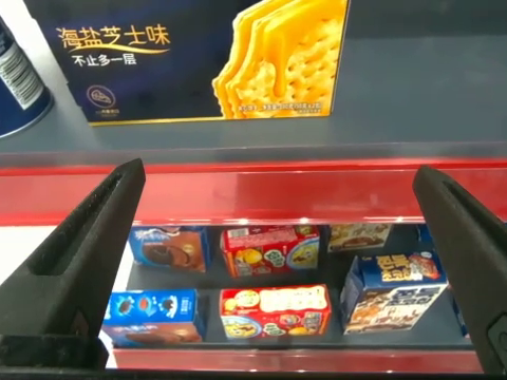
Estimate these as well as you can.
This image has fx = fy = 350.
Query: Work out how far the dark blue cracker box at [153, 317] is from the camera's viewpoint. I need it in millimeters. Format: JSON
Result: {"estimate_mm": 454}
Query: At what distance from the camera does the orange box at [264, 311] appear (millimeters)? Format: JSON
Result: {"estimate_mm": 457}
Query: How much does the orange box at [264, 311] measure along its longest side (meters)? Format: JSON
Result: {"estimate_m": 0.144}
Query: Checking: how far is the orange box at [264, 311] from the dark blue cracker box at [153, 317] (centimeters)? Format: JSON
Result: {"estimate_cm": 14.6}
